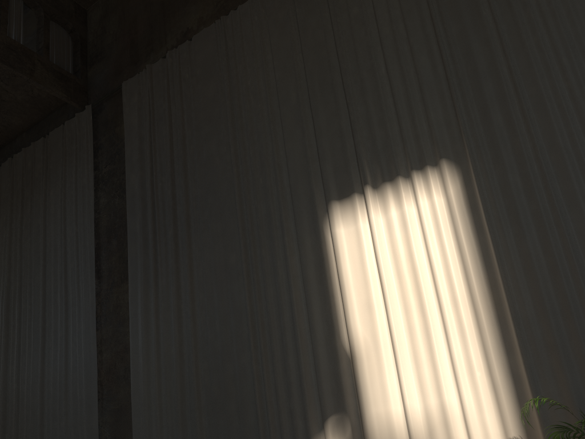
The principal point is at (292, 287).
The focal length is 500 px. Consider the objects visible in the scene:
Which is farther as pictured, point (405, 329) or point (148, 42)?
point (148, 42)

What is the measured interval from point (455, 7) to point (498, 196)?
2707 millimetres

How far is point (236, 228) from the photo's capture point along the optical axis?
7945 mm

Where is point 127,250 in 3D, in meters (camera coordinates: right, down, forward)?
(-3.13, -0.70, 9.50)

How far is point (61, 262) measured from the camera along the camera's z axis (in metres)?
10.3

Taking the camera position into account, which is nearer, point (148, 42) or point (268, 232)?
point (268, 232)

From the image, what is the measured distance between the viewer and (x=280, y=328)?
7164 mm

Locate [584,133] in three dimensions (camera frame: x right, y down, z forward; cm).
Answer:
(321, -169, 551)

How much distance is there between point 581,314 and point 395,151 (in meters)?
3.02

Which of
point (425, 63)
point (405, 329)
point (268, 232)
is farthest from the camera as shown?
point (268, 232)

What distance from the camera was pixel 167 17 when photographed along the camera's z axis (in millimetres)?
10117

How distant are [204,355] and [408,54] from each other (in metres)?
5.25

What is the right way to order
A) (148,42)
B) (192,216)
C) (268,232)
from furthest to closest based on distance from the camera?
(148,42), (192,216), (268,232)

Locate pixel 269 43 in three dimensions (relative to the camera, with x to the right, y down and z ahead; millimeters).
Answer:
(-373, -4024, 8295)

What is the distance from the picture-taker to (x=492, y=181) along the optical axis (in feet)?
19.5

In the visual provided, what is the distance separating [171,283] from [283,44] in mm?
4280

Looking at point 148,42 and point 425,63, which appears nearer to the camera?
point 425,63

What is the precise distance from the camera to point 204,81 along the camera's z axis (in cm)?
893

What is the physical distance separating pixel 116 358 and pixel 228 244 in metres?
3.17

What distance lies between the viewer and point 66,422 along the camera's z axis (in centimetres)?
926

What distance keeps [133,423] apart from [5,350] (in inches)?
172

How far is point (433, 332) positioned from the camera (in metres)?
5.96

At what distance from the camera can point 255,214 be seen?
25.6 ft
